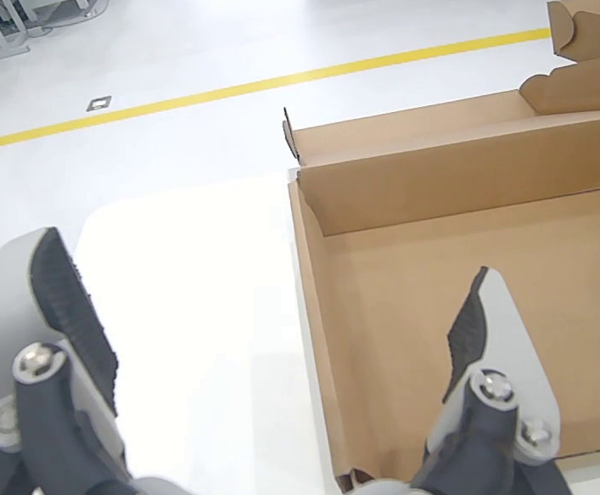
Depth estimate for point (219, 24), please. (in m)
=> roughly 2.526 m
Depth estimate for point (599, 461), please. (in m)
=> roughly 0.219 m
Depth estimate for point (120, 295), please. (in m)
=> roughly 0.352 m
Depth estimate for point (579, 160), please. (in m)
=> roughly 0.345 m
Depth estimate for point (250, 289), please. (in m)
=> roughly 0.347 m
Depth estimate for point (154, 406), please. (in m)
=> roughly 0.284 m
